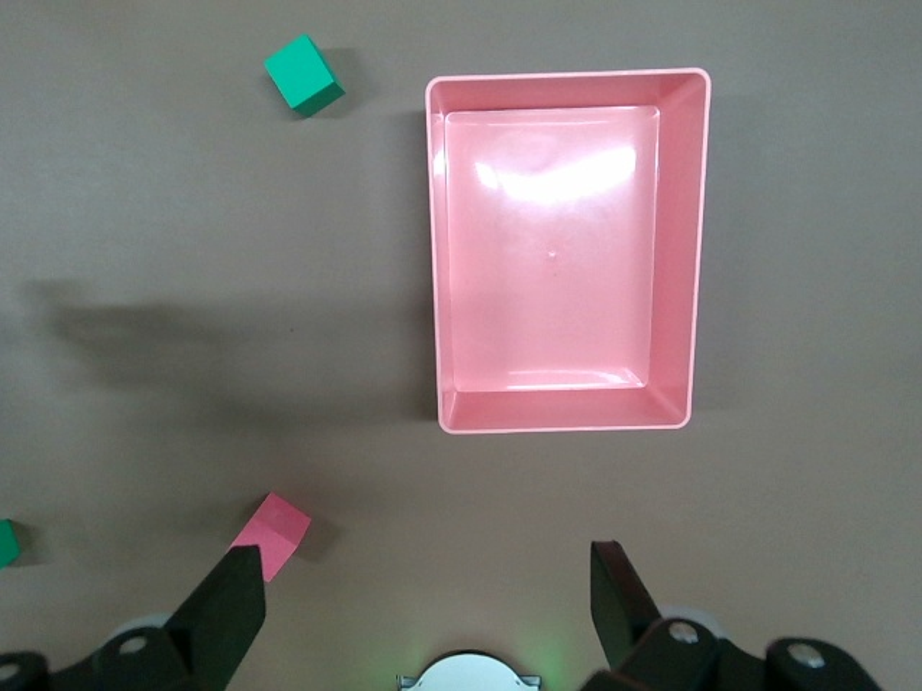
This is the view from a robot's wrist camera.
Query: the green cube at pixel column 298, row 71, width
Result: Somewhere near 51 millimeters.
